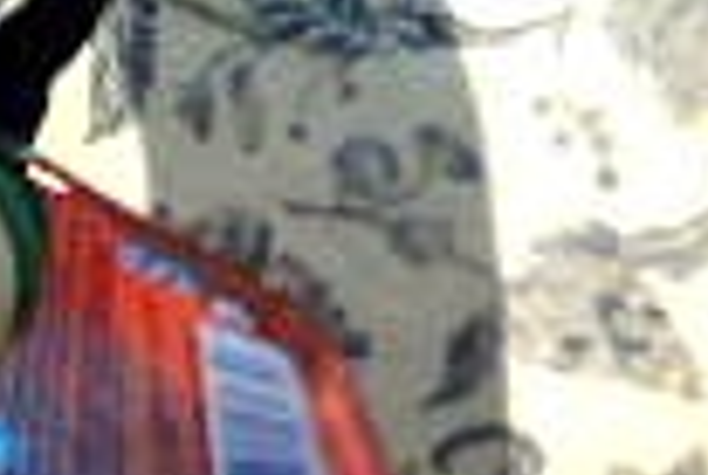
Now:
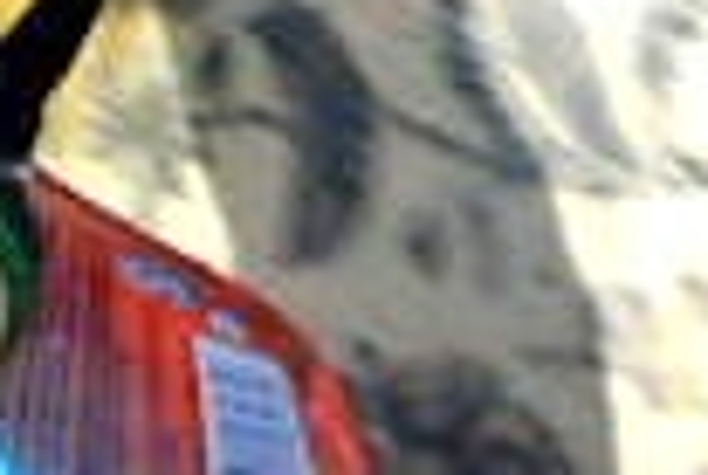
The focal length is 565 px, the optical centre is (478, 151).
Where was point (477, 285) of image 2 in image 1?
[242, 145]
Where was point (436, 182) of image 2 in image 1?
[202, 51]
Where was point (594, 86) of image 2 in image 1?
out of view
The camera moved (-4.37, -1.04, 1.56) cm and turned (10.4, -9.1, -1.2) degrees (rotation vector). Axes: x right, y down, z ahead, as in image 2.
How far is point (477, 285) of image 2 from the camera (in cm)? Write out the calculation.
In image 1: (242, 145)
Lens distortion: too large to triangulate
Depth ~ 14.6 cm
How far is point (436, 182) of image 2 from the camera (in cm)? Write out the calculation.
In image 1: (202, 51)
Lens distortion: too large to triangulate
Depth ~ 14.8 cm
